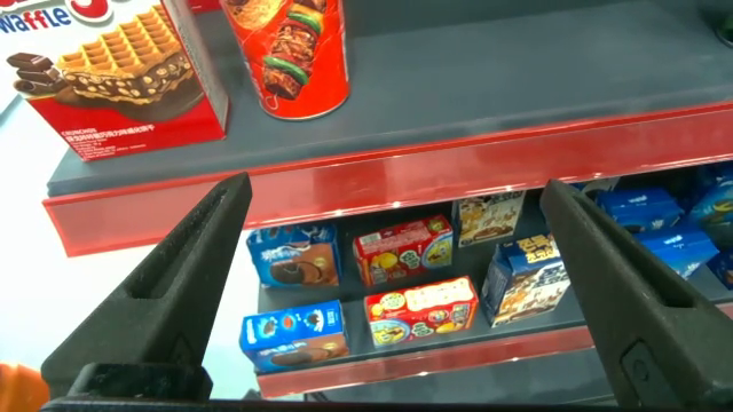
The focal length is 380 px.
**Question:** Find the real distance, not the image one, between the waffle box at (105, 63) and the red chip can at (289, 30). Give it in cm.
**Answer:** 9.7 centimetres

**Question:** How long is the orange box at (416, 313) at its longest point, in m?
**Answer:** 0.148 metres

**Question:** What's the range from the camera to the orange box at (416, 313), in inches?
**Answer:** 19.4 inches

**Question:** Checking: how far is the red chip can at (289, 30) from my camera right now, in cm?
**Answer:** 20.7 centimetres

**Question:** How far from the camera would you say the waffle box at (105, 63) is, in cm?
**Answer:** 19.2 centimetres

